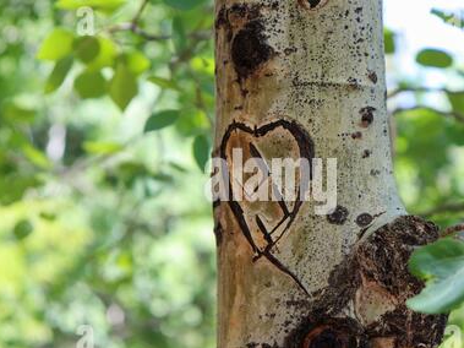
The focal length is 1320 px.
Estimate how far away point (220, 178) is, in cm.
91.3
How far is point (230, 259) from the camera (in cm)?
90.7
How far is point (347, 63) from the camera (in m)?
0.912
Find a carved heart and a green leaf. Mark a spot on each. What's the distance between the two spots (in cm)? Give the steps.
Carved heart: pixel (277, 208), depth ~ 88.5 cm
Green leaf: pixel (446, 276), depth ~ 81.8 cm
Gap in the image plane ~ 11.2 cm
Depth gap = 88.5 - 81.8 = 6.7 cm
Straight-line distance = sqrt(gap in the image plane**2 + depth gap**2) = sqrt(11.2**2 + 6.7**2) = 13.1 cm
